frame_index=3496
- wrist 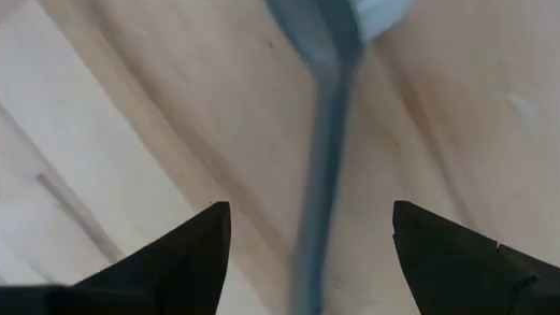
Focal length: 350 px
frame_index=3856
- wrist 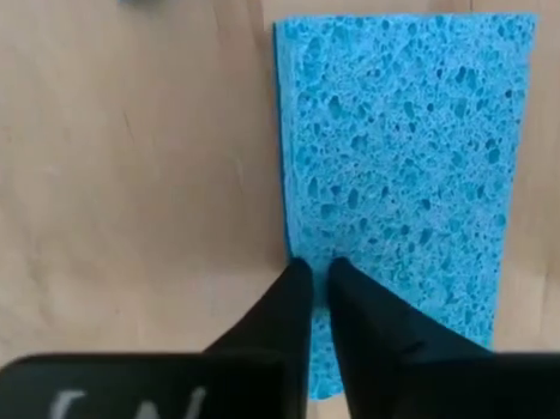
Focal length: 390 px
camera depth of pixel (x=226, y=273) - 0.114 meters
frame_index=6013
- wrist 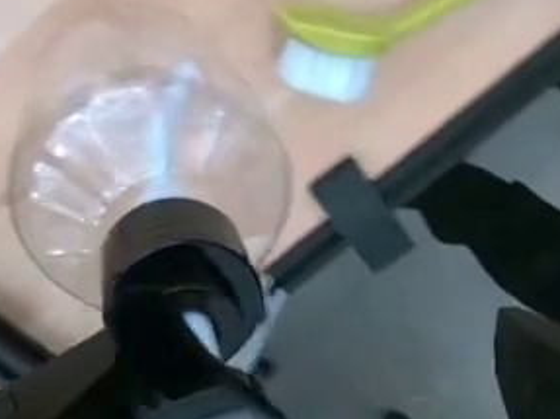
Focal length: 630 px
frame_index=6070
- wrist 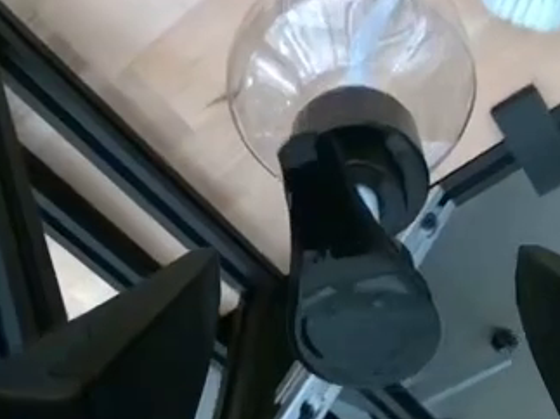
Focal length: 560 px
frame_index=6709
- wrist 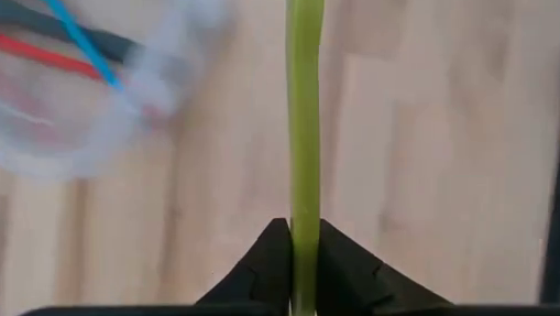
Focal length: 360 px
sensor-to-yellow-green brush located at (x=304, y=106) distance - 0.097 meters
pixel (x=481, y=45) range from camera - 0.320 meters
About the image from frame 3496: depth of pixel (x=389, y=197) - 0.135 meters
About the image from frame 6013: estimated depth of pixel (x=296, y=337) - 1.323 meters
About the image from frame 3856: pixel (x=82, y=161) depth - 0.097 meters
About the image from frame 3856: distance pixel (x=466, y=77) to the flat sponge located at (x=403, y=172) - 0.030 meters
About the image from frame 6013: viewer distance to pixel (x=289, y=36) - 0.246 meters
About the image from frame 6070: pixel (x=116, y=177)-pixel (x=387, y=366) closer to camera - pixel (x=387, y=366)
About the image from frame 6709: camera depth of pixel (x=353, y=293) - 0.066 meters
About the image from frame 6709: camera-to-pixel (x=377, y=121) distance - 0.315 meters
